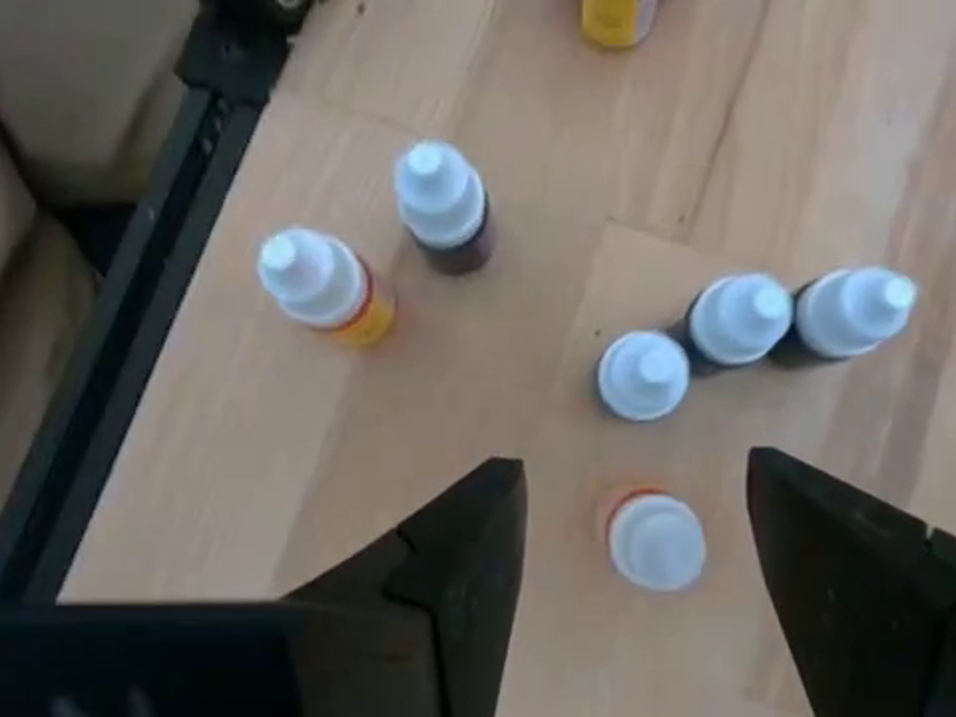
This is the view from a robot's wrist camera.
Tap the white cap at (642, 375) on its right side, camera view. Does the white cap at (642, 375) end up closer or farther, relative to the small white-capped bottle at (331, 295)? closer
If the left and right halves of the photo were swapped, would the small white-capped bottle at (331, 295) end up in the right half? yes
